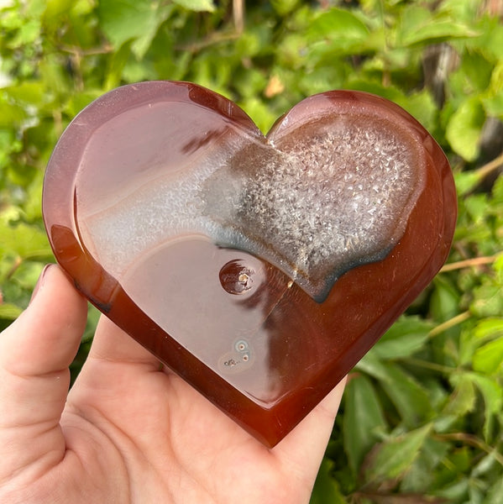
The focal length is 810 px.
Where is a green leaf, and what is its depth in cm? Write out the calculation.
Position in the image: (360, 419)
Edges: (357, 471), (363, 375)
Apparent size = sqrt((363 - 357)**2 + (471 - 375)**2) = 96 px
Actual size ~ 6.0 cm
Distance = focal length * actual size / apparent size = 810 * 6.0 / 96 = 50.6 cm
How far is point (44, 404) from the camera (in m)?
0.389
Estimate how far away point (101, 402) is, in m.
0.437
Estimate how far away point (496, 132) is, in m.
0.582
